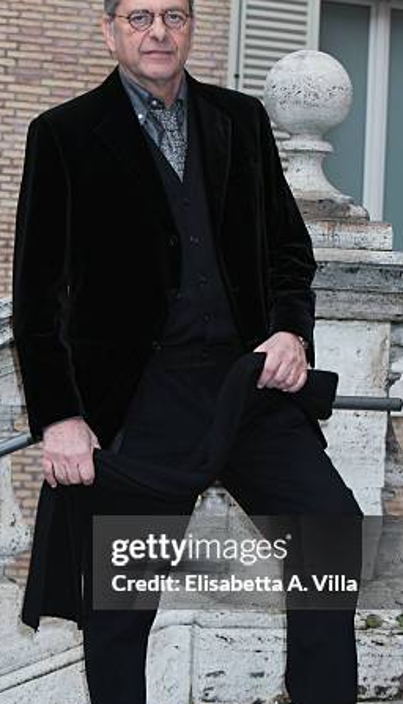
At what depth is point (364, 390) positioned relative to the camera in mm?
3749

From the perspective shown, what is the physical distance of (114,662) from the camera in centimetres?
277

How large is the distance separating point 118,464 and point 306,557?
473 millimetres

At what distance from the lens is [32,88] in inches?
348

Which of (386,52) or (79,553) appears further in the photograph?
(386,52)

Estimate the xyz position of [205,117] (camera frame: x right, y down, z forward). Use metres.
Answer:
(0.01, -0.51, 2.97)

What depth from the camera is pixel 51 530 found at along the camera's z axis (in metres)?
2.90

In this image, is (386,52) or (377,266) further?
(386,52)

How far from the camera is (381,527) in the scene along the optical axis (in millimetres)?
3773

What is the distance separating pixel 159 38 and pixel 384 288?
3.86 ft

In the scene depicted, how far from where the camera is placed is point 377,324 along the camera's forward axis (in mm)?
3759

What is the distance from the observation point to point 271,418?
2.91 metres

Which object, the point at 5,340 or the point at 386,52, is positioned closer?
the point at 5,340

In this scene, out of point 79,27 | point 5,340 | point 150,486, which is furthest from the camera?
point 79,27

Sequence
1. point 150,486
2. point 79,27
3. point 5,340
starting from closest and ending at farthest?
point 150,486 → point 5,340 → point 79,27

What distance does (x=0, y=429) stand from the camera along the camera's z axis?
3662 millimetres

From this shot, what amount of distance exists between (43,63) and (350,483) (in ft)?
18.8

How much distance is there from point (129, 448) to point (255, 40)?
21.7 ft

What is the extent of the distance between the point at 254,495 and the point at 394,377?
3.32 ft

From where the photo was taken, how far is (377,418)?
12.4 ft

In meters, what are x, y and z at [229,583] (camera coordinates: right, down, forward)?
(0.08, 0.63, 3.71)

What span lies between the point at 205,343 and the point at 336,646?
2.29 feet

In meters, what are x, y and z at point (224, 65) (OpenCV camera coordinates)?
(0.15, -1.90, 9.13)
